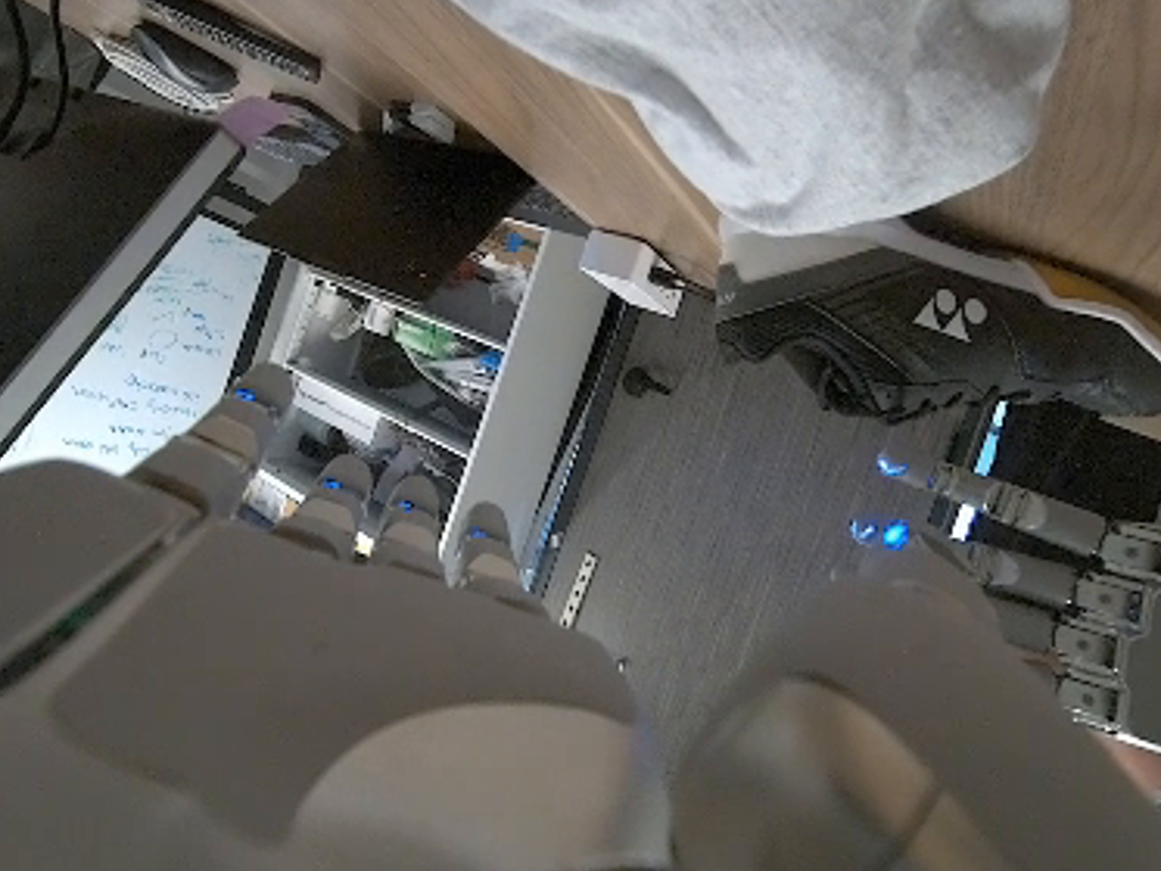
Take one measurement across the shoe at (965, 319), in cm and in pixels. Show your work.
Physical size ≈ 24.5 cm
Opposite edges: (717, 325), (1143, 316)
Size in pixels = √((1143 - 717)² + (325 - 316)²) = 426 px
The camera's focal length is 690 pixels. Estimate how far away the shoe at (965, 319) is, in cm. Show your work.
Distance = focal length · physical size / size in pixels = 690 · 24.5 / 426 = 39.7 cm
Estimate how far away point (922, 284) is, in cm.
39.9
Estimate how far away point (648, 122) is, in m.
0.252
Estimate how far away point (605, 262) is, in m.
0.774
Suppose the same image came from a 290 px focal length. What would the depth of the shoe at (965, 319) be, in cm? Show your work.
Distance = focal length · physical size / size in pixels = 290 · 24.5 / 426 = 16.7 cm
